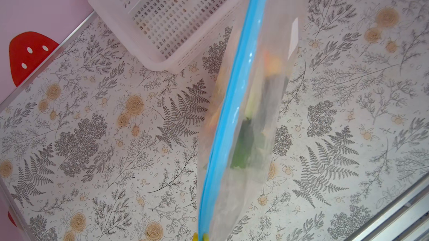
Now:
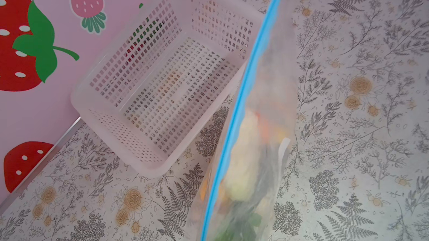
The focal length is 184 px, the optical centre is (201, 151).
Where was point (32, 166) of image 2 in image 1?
[38, 62]
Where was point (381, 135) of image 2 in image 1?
[392, 73]
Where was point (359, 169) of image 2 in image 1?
[360, 104]
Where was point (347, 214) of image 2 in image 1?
[336, 143]
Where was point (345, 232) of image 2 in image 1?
[329, 159]
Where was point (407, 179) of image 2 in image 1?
[403, 119]
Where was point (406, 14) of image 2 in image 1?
out of view
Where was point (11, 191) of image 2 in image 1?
[17, 84]
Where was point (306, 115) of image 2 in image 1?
[320, 43]
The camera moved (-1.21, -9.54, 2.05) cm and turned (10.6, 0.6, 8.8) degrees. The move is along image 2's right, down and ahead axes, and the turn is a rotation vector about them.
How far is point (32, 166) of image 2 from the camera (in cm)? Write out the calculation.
In image 1: (38, 62)
Lens distortion: small, but non-square pixels can throw off triangulation
Depth ≈ 48.7 cm
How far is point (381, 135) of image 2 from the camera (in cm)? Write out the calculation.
In image 1: (392, 73)
Lens distortion: small, but non-square pixels can throw off triangulation
Depth ≈ 35.4 cm
